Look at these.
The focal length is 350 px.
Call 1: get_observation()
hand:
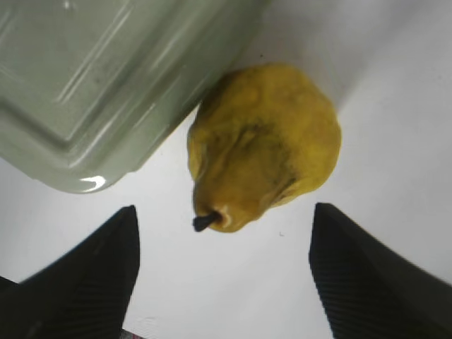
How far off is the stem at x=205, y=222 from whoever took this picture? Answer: It's roughly 0.125 m from the lens.
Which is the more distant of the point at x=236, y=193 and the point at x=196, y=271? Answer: Farther: the point at x=196, y=271
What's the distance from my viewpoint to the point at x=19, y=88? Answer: It's about 0.143 m away.
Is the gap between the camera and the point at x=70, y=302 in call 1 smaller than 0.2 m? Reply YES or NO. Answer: YES.
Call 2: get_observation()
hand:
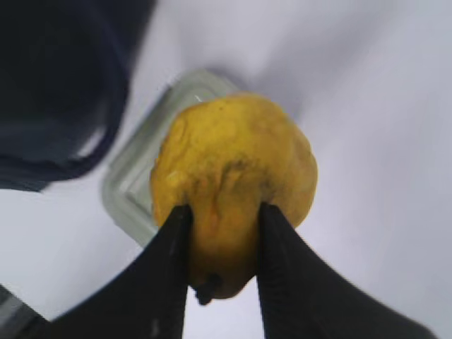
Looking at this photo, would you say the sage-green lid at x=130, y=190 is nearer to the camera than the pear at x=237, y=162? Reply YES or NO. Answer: NO.
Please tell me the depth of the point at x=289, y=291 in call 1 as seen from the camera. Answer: It's about 0.253 m away.
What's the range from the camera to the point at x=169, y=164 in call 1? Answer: I'd say 0.219 m.
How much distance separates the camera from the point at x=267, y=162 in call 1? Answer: The depth is 0.139 m.
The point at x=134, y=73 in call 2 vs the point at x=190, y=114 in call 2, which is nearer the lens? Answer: Closer: the point at x=190, y=114 in call 2
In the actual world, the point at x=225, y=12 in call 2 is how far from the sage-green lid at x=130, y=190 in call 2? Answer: Around 0.178 m, point to point.
